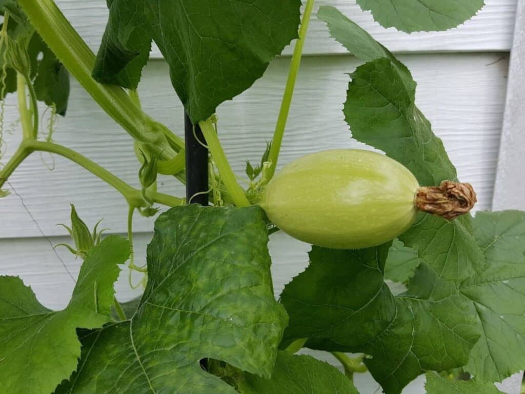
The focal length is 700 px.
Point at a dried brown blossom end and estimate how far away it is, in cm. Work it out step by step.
Location: (446, 199)
Opposite edges: (416, 200), (476, 198)
Apparent size = sqrt((476 - 416)^2 + (200 - 198)^2) = 60 px
Real size: about 4.0 cm
Depth = focal length * real size / apparent size = 700 * 4.0 / 60 = 46.7 cm
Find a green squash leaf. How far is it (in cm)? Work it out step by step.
Location: (415, 151)
Opposite edges: (368, 62), (464, 278)
Apparent size = sqrt((464 - 368)^2 + (278 - 62)^2) = 236 px
Real size: about 18.3 cm
Depth = focal length * real size / apparent size = 700 * 18.3 / 236 = 54.3 cm
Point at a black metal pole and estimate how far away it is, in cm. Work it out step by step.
Location: (196, 164)
Opposite edges: (186, 113), (200, 203)
Apparent size = sqrt((200 - 186)^2 + (203 - 113)^2) = 91 px
Real size: about 7.0 cm
Depth = focal length * real size / apparent size = 700 * 7.0 / 91 = 53.8 cm
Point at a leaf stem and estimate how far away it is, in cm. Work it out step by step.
Location: (223, 164)
Opposite edges: (203, 121), (242, 205)
Apparent size = sqrt((242 - 203)^2 + (205 - 121)^2) = 93 px
Real size: about 7.0 cm
Depth = focal length * real size / apparent size = 700 * 7.0 / 93 = 52.7 cm
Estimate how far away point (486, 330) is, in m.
0.694
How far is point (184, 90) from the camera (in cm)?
50.9
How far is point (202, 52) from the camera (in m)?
0.468
